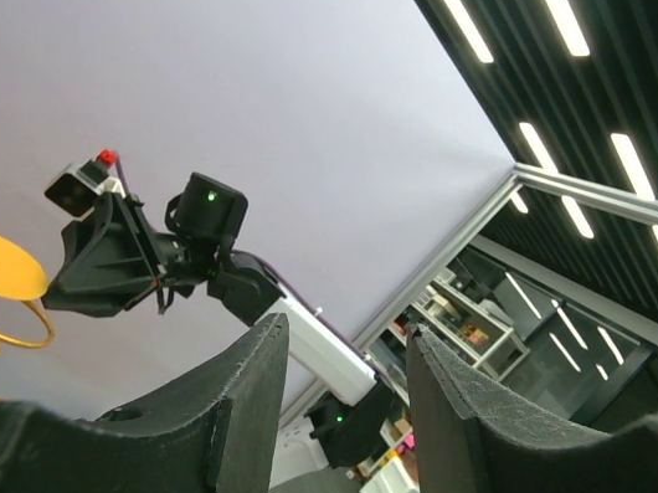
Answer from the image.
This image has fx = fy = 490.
Question: What's the range from the camera to the surface at (334, 168)?
1) 4.9 feet 2) 2.9 feet
Answer: 2

Question: Depth reading at the surface at (436, 312)?
1) 10.0 feet 2) 17.1 feet
Answer: 2

Question: What's the camera depth reading for the surface at (469, 119)?
1) 1.6 feet 2) 3.1 feet 3) 0.8 feet 4) 6.0 feet
Answer: 2

Question: Camera-to-surface at (524, 81) range?
1) 9.6 feet 2) 5.5 feet 3) 3.2 feet 4) 1.8 feet
Answer: 1

